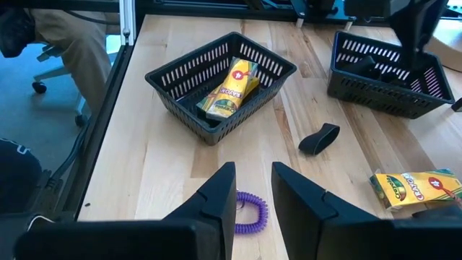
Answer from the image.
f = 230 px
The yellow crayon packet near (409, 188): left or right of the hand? From what I can see, right.
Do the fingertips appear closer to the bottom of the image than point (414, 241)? No.
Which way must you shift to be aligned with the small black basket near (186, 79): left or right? For the small black basket near (186, 79), it's left.
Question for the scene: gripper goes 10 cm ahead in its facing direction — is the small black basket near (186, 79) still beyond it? yes
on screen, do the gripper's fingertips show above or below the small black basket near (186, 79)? The gripper's fingertips appear below the small black basket near (186, 79) in the image.
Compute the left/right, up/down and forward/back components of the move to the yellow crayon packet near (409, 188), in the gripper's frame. You'd move 17.3 cm right, 8.9 cm down and 11.3 cm forward.
